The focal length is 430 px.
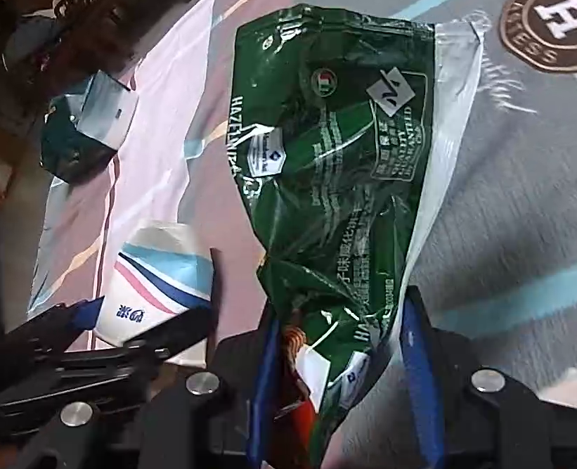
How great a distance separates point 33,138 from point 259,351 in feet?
15.355

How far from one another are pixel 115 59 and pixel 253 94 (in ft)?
9.143

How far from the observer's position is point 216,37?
0.442 metres

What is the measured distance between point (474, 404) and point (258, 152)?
0.243 feet

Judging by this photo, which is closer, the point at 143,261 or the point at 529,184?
the point at 529,184

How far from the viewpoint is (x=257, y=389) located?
0.085 m

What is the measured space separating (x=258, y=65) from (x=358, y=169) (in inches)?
1.42

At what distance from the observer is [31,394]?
0.155m

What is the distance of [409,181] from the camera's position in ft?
0.357

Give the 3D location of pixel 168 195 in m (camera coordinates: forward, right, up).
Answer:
(0.367, -0.105, 0.032)

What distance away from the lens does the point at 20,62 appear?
7.690 ft

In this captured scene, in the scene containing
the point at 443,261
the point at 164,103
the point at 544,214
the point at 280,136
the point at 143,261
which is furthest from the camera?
the point at 164,103

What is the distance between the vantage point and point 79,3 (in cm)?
213.6

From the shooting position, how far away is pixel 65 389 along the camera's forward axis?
161 mm

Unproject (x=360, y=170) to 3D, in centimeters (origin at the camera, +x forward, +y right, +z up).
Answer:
(10.5, 1.8, 1.6)

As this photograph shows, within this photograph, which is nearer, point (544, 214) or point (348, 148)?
point (348, 148)

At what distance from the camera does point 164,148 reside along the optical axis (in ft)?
1.340

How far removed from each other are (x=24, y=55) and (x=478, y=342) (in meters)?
3.070

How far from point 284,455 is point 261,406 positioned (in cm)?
3.5

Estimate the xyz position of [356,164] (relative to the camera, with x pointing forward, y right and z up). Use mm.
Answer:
(105, 17, 17)

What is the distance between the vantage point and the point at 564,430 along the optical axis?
63 millimetres

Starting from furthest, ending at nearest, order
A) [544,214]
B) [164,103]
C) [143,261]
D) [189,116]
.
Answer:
[164,103] > [189,116] > [143,261] > [544,214]

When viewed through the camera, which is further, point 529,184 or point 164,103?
point 164,103
